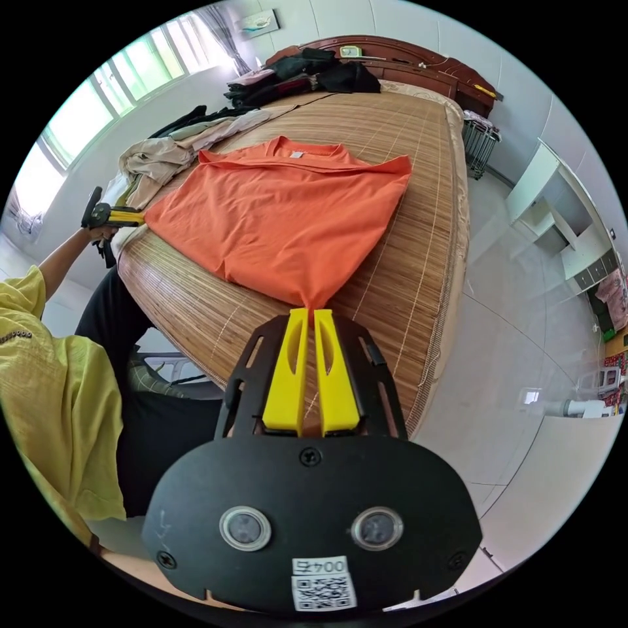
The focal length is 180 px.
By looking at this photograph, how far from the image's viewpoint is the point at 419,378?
169 mm

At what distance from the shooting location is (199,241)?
0.269 metres

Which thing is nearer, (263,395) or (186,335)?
(263,395)

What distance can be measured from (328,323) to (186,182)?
0.575 meters

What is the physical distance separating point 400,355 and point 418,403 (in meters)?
0.055

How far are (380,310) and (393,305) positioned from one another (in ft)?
0.060

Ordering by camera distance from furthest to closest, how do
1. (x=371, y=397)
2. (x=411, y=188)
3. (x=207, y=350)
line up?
1. (x=411, y=188)
2. (x=207, y=350)
3. (x=371, y=397)

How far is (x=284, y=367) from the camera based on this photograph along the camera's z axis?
3.07 inches

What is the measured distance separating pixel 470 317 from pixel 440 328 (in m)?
0.773

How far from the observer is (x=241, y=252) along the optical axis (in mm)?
244

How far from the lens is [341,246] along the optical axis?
22.3 cm

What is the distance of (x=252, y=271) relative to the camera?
208 millimetres

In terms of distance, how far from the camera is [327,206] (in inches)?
10.26

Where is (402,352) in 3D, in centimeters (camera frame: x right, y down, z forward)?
(9.6, 3.8, 18.4)

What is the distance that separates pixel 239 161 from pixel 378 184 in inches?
13.60

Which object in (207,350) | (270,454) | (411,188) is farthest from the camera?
(411,188)

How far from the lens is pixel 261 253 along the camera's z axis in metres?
0.238

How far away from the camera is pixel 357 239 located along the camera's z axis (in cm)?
22.7

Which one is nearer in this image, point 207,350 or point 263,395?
point 263,395

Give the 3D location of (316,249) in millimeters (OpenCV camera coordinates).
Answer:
(2, -87, 224)

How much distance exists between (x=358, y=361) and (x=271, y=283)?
151 millimetres

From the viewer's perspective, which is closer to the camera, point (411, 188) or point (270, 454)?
point (270, 454)

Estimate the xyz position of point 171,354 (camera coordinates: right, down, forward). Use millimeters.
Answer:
(-542, 137, 556)
